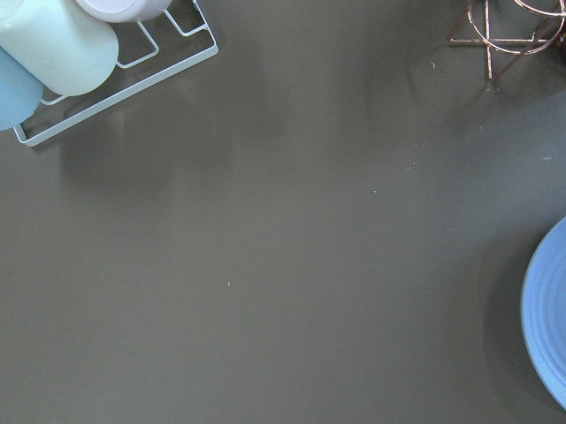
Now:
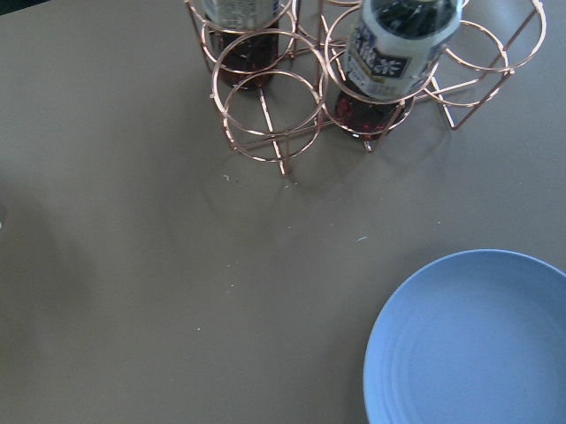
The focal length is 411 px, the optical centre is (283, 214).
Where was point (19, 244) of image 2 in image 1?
[230, 72]
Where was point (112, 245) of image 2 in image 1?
[314, 96]
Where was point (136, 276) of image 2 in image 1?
[329, 130]
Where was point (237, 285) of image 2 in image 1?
[418, 165]
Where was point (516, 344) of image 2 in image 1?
out of view
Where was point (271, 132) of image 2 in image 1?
[487, 36]
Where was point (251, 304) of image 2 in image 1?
[427, 185]
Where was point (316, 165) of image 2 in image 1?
[521, 78]
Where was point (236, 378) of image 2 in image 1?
[396, 244]
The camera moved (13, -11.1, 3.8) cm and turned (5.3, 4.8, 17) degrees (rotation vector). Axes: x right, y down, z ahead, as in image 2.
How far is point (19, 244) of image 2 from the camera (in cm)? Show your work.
In image 1: (230, 72)
Lens distortion: small
With the camera's turn undone = (230, 72) rotated by (-5.3, -4.8, -17) degrees = (163, 137)
Disparity in x = 163 − 19 = 144 px
Pixels from centre = 163 − 283 = -120 px
Depth = (focal length × move right − pixels from centre × move ahead) ÷ disparity = (411 × 13 − (-120) × 3.8) ÷ 144 = (5343 − (-456)) ÷ 144 = 5799 ÷ 144 = 40.3 cm
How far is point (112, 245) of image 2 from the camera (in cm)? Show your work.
In image 1: (314, 96)
Lens distortion: small
With the camera's turn undone = (314, 96) rotated by (-5.3, -4.8, -17) degrees = (250, 137)
Disparity in x = 250 − 112 = 138 px
Pixels from centre = 250 − 283 = -33 px
Depth = (focal length × move right − pixels from centre × move ahead) ÷ disparity = (411 × 13 − (-33) × 3.8) ÷ 138 = (5343 − (-125.4)) ÷ 138 = 5468.4 ÷ 138 = 39.6 cm
